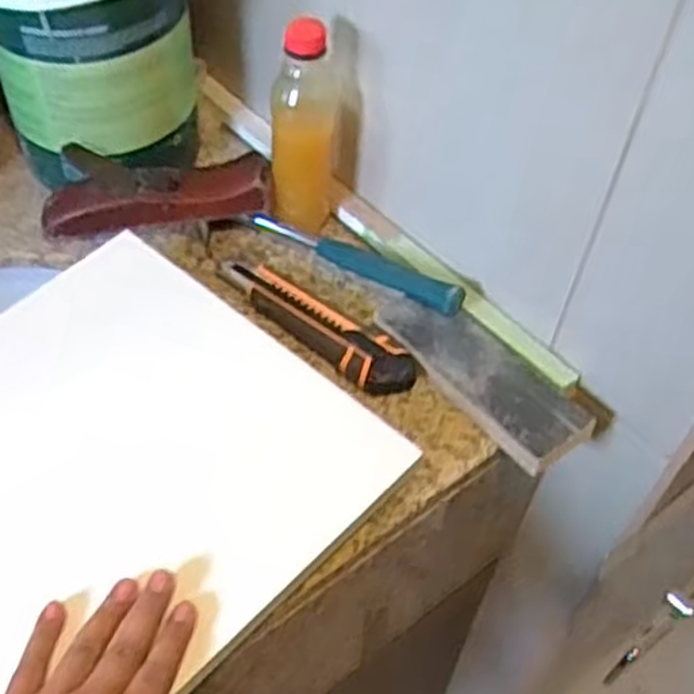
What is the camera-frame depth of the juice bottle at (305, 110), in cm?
70.3
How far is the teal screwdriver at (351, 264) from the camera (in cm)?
72.1
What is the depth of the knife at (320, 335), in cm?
70.0
